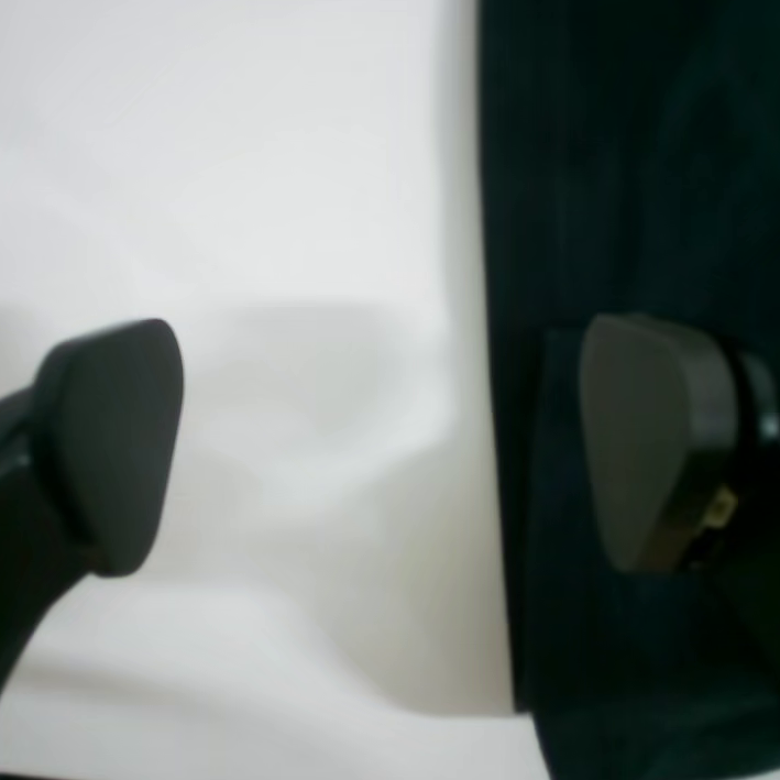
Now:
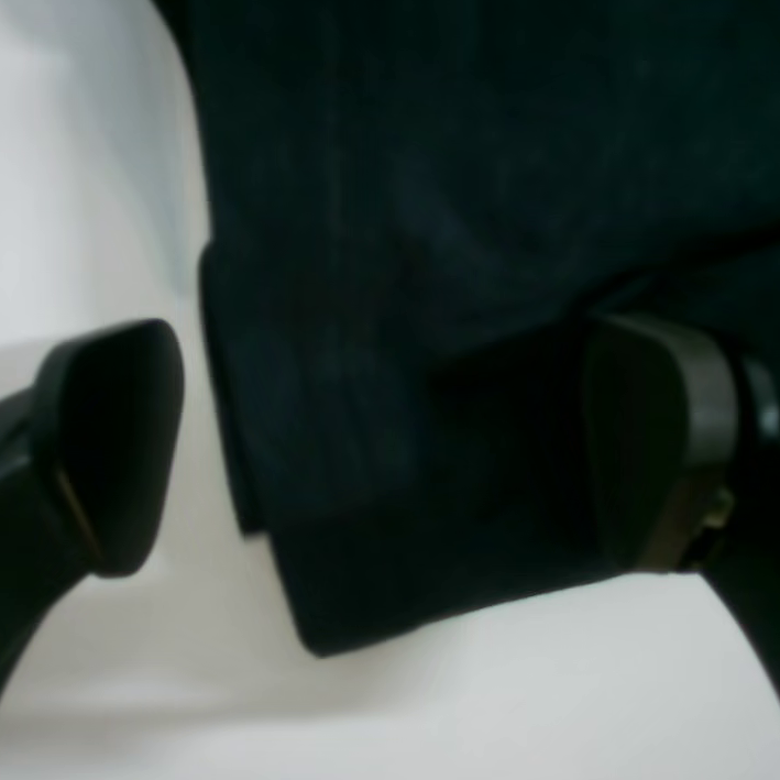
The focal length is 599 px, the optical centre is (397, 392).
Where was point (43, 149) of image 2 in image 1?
[399, 243]
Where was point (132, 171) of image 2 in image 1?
[465, 271]
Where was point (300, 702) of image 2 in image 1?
[487, 694]
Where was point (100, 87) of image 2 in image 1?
[457, 210]
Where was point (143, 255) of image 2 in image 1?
[457, 331]
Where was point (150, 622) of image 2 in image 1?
[378, 607]
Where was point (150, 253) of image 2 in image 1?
[462, 331]
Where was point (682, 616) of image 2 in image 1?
out of view
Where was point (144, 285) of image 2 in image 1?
[452, 353]
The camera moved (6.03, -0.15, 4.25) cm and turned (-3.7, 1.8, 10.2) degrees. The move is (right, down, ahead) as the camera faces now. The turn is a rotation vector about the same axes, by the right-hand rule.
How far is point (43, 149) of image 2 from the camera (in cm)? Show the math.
Match in image 1: (399, 243)
Lens distortion: small
Corrected for the turn = (399, 243) rotated by (3.7, -1.8, -10.2) degrees = (350, 205)
Disparity in x = 350 - 43 = 307 px
Pixels from centre = 350 - 397 = -47 px
Depth = (focal length * move right - pixels from centre * move ahead) / disparity = (599 * 6.03 - (-47) * 4.25) / 307 = (3611.97 - (-199.75)) / 307 = 3811.72 / 307 = 12.4 cm
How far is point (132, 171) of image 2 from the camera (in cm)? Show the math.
Match in image 1: (465, 271)
Lens distortion: small
Corrected for the turn = (465, 271) rotated by (3.7, -1.8, -10.2) degrees = (421, 222)
Disparity in x = 421 - 132 = 289 px
Pixels from centre = 421 - 397 = 24 px
Depth = (focal length * move right - pixels from centre * move ahead) / disparity = (599 * 6.03 - 24 * 4.25) / 289 = (3611.97 - 102) / 289 = 3509.97 / 289 = 12.1 cm
